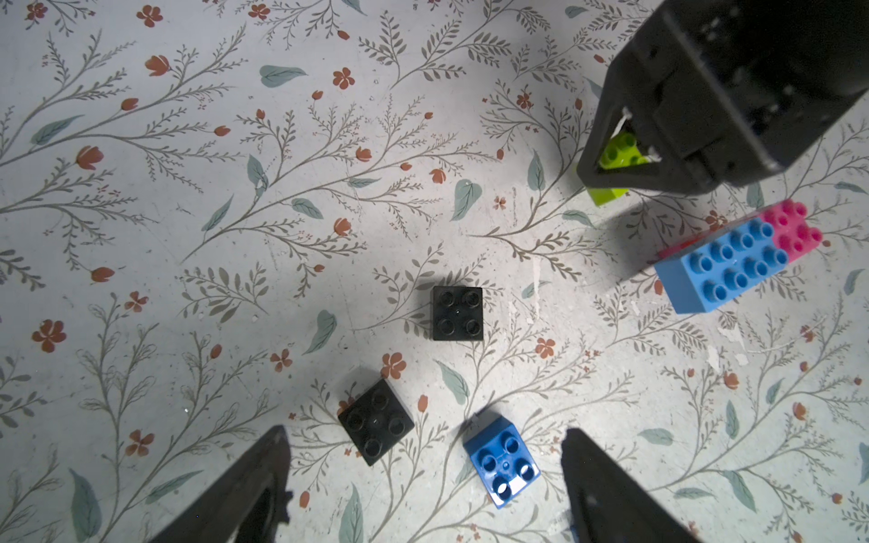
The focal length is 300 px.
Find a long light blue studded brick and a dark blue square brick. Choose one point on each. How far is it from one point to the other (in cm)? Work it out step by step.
Long light blue studded brick: at (719, 267), depth ≈ 17.1 cm
Dark blue square brick: at (502, 460), depth ≈ 17.4 cm
Difference in the image plane ≈ 16.0 cm
Depth difference = 17.4 - 17.1 = 0.3 cm
Straight-line distance = √(difference in the image plane² + depth difference²) = √(16.0² + 0.3²) = 16.0 cm
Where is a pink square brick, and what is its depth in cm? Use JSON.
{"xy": [795, 230], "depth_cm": 18.3}
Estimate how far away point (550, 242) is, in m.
0.226
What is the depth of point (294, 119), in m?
0.219
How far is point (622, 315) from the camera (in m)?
0.222
